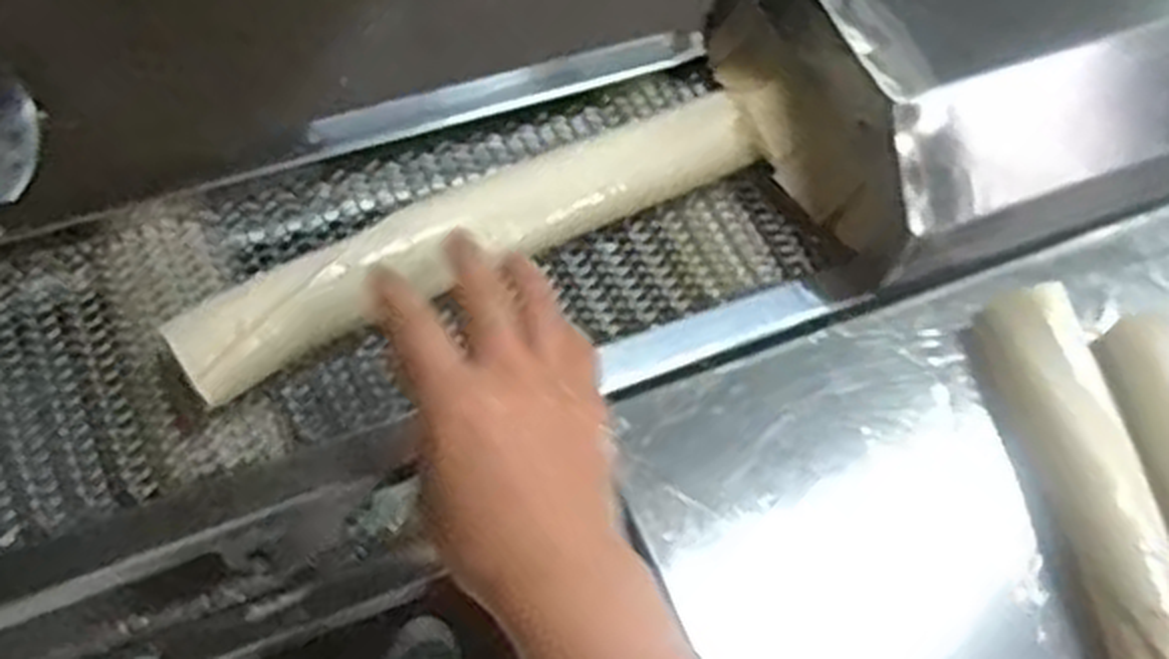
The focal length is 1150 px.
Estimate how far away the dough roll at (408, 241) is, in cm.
60.0
